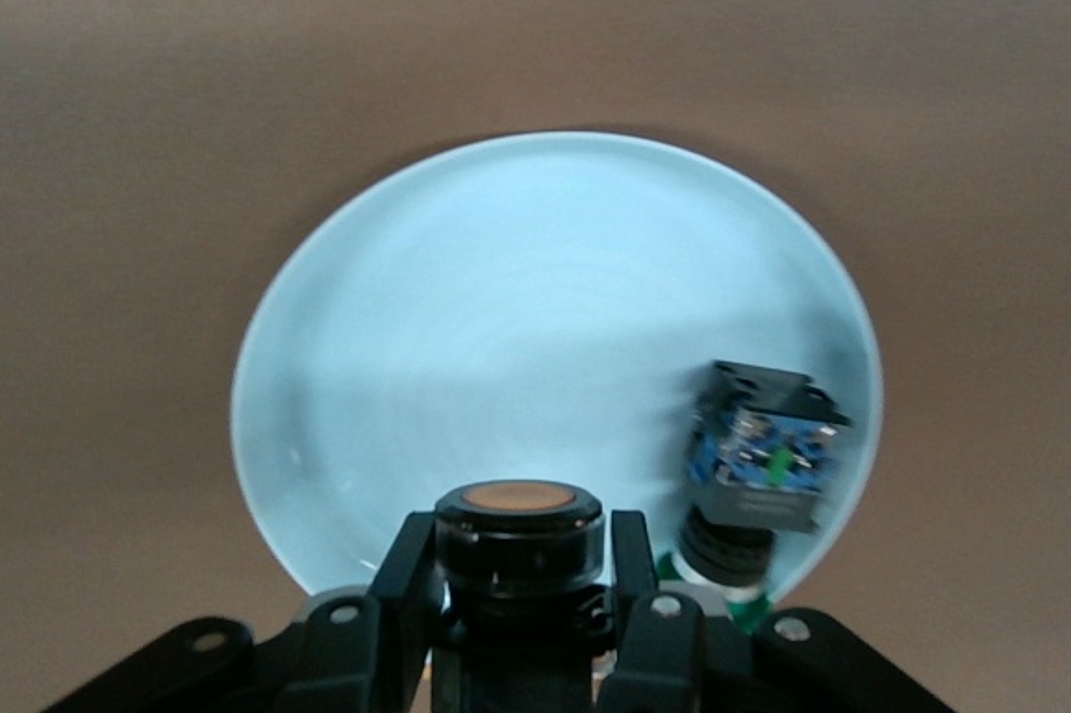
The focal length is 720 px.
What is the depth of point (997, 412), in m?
0.243
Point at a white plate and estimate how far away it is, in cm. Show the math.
Location: (521, 304)
Opposite edges: (240, 360), (879, 368)
Apparent size = √((879 − 240)² + (368 − 360)²) = 639 px
True size ≈ 18.2 cm
Distance from the camera = focal length × true size ÷ apparent size = 720 × 18.2 ÷ 639 = 20.5 cm
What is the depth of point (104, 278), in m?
0.201
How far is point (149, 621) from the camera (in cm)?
24.9
